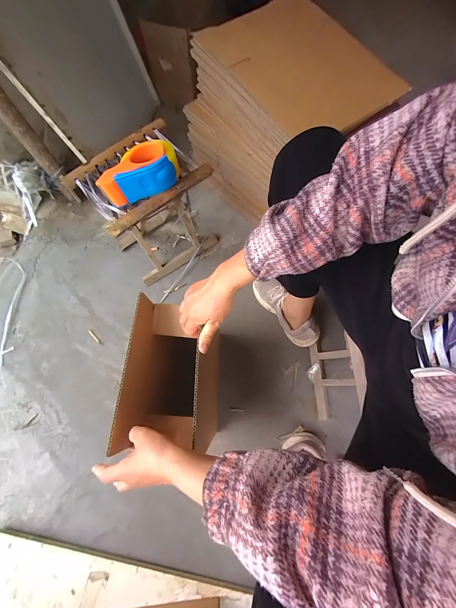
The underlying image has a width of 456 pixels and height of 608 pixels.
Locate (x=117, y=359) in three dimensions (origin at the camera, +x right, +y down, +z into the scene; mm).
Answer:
(-324, 163, 669)

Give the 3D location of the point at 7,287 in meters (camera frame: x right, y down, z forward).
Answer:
(-0.715, -0.053, 0.738)

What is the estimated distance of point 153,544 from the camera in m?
0.511

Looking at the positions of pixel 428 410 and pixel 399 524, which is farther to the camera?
pixel 428 410

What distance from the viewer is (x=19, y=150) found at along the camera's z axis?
28.22 inches

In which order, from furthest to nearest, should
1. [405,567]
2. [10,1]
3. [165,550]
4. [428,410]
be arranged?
[10,1], [165,550], [428,410], [405,567]

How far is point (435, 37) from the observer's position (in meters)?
1.175

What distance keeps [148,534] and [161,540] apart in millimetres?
31

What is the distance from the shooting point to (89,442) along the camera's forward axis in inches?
22.72

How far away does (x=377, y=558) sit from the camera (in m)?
0.157

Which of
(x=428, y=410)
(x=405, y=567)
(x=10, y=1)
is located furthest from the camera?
(x=10, y=1)

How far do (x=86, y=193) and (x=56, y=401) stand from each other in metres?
0.543

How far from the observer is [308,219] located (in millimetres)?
291

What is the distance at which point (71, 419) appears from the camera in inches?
23.39

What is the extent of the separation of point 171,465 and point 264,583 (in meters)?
0.137

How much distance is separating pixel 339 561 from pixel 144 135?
0.760m

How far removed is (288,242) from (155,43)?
981 millimetres

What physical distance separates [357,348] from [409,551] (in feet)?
1.135

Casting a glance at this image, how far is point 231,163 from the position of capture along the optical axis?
0.673 m

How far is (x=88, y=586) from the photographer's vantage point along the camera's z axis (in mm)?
478

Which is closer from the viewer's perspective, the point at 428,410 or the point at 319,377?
the point at 428,410

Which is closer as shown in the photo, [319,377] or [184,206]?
[319,377]

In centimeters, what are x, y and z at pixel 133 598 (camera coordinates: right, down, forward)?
(-19.6, 60.9, 47.0)
